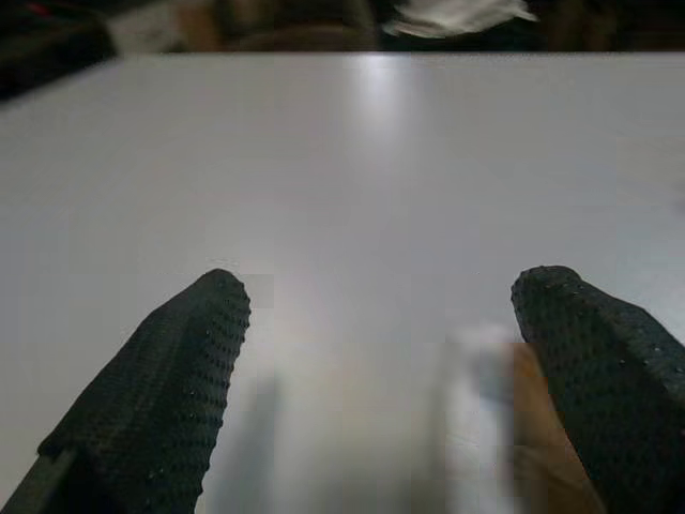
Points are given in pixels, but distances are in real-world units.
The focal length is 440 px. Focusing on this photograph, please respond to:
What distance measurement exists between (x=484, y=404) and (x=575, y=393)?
7.8 centimetres

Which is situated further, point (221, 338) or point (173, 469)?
point (221, 338)

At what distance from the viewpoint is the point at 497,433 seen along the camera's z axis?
141mm

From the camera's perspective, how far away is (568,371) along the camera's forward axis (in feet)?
0.263

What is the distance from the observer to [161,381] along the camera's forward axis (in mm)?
63

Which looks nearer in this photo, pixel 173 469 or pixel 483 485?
pixel 173 469

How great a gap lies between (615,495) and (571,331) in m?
0.026

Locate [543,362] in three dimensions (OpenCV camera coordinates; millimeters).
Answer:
(41, 22, 90)

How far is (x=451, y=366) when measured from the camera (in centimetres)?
16.9

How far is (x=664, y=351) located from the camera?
0.210 ft

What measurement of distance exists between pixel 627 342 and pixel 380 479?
0.333ft

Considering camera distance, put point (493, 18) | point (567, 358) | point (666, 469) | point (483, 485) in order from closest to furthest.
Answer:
point (666, 469)
point (567, 358)
point (483, 485)
point (493, 18)

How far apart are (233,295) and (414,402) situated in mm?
95

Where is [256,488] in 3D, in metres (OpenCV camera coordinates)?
(-0.030, 0.079, 0.148)

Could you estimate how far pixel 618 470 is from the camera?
0.218 ft

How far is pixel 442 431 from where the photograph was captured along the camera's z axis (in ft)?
0.492

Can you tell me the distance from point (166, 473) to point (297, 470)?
9.8 cm

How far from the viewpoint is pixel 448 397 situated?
0.158 meters

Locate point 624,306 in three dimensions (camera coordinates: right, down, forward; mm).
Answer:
(48, 9, 75)

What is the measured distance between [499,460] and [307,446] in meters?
0.065

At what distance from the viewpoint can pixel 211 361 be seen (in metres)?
0.079

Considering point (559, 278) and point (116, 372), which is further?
point (559, 278)

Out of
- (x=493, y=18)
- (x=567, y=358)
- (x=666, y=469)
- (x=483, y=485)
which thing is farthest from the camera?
(x=493, y=18)
